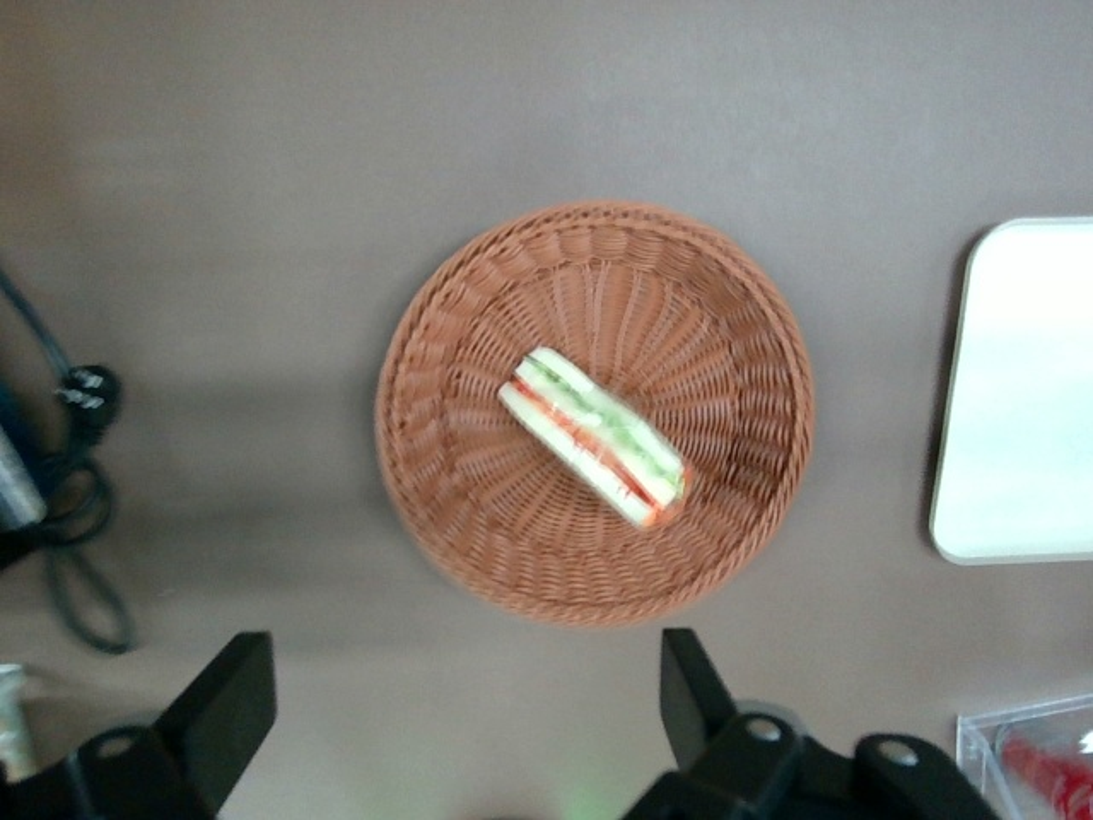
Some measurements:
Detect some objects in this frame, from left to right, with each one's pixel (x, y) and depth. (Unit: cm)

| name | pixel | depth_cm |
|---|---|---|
| black power cable | [81, 499] | 48.5 |
| brown wicker basket | [656, 304] | 46.6 |
| white tray | [1015, 480] | 53.1 |
| clear plastic box | [1057, 728] | 59.0 |

